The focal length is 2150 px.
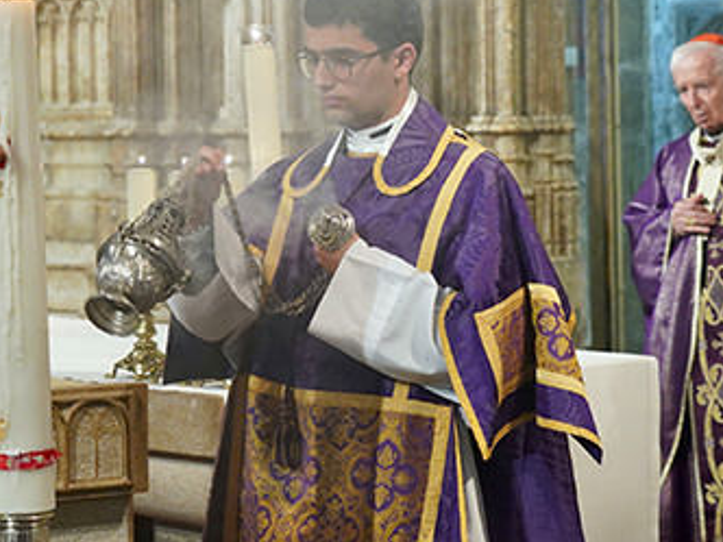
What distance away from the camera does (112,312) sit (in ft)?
9.56

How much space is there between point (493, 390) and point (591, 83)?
6.26m

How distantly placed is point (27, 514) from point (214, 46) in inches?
233

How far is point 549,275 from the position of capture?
130 inches

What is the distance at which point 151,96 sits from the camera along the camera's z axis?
806 centimetres

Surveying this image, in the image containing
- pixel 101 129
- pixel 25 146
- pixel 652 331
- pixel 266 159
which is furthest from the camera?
pixel 101 129

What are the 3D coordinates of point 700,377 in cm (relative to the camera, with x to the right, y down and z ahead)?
(102, 32, 652)

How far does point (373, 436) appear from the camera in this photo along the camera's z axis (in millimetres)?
3300

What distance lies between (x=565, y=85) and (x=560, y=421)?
14.4ft

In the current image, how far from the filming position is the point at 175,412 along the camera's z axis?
448cm

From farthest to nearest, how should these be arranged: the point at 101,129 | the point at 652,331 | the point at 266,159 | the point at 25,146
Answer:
the point at 101,129, the point at 652,331, the point at 266,159, the point at 25,146

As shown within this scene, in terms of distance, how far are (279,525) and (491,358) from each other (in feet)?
1.45

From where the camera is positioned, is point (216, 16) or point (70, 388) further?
point (216, 16)

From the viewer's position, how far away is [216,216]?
3.11 meters

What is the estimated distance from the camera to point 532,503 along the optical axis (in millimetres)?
3330

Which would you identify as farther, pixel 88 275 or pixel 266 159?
pixel 88 275

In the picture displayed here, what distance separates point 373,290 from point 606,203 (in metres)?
6.24

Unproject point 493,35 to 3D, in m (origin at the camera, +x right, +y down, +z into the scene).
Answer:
(0.45, -0.81, 7.40)

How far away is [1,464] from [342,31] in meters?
1.21

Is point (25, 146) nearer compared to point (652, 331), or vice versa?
point (25, 146)

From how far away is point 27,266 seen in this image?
2.33 metres

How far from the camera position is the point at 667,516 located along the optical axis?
6.57 m

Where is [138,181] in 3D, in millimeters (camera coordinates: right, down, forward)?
(-558, -223, 5358)
